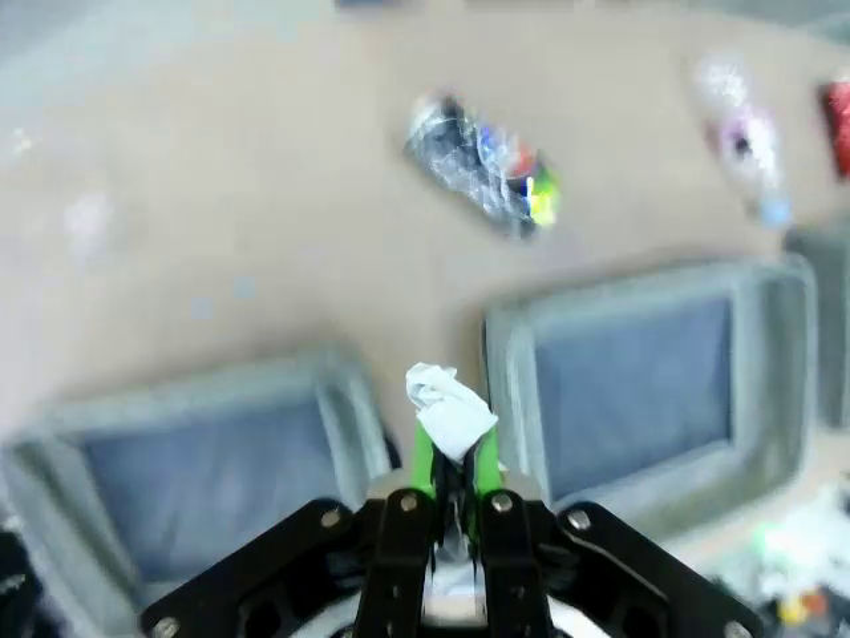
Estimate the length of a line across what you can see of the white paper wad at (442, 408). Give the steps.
Actual span: about 1.7 cm
Edges: (423, 426), (466, 387)
Apparent span = sqrt((466 - 423)^2 + (426 - 387)^2) = 58 px
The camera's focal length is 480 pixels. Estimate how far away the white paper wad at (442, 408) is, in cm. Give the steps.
Depth = focal length * actual span / apparent span = 480 * 1.7 / 58 = 14.1 cm
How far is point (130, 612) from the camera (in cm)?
31.1
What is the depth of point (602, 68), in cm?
34.5
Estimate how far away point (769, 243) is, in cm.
39.1
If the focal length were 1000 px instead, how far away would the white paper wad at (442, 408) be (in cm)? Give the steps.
Depth = focal length * actual span / apparent span = 1000 * 1.7 / 58 = 29.3 cm
